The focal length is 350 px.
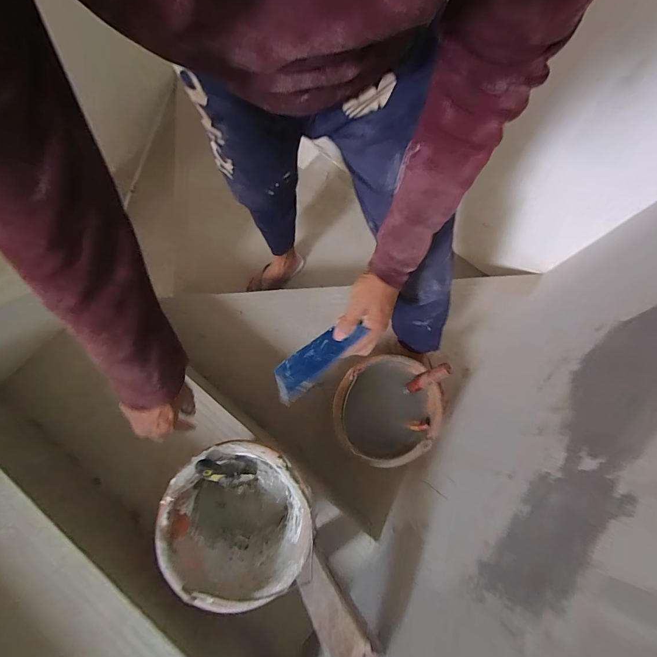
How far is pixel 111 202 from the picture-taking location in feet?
1.038

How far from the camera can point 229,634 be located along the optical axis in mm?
626

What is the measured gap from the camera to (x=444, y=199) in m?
0.395

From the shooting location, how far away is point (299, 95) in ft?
1.278

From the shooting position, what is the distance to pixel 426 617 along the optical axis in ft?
1.357

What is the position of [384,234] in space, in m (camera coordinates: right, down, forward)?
(0.070, -0.117, 0.442)

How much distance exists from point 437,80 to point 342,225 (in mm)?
897

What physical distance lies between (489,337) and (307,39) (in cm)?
88.5

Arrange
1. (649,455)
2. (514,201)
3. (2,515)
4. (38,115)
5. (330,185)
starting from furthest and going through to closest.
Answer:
(330,185)
(514,201)
(2,515)
(649,455)
(38,115)

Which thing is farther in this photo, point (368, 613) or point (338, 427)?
point (338, 427)

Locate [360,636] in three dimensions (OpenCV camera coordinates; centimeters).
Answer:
(4.1, 39.2, 42.2)

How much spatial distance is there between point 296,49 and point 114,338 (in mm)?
311

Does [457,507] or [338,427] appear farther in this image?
[338,427]

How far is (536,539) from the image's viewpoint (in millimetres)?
350

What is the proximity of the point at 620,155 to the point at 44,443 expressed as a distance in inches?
50.25

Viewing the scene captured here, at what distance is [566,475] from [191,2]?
547 millimetres

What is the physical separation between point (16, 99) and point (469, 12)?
325 millimetres

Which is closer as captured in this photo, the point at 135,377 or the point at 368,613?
the point at 135,377

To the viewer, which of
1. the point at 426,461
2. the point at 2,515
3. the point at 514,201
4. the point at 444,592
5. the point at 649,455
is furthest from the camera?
the point at 514,201

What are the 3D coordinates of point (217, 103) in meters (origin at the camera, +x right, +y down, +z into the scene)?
(-0.164, -0.331, 0.526)

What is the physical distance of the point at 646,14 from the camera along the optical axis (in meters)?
0.616

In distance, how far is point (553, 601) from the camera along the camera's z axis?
290mm

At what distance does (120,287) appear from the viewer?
339 millimetres
